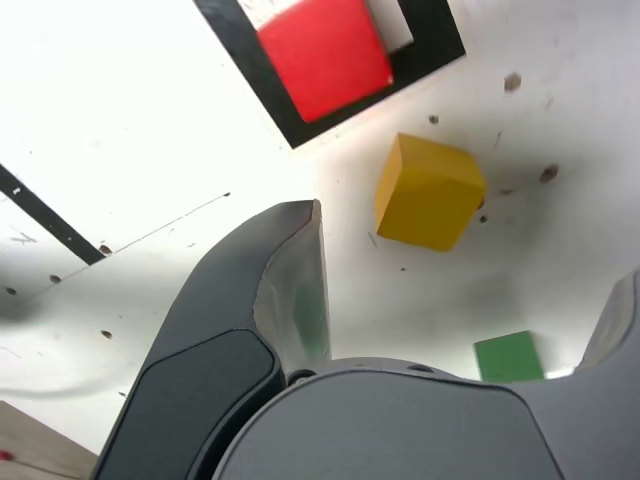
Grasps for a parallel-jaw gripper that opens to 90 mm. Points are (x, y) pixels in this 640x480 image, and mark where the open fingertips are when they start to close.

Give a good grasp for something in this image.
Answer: [[353, 187], [496, 172]]

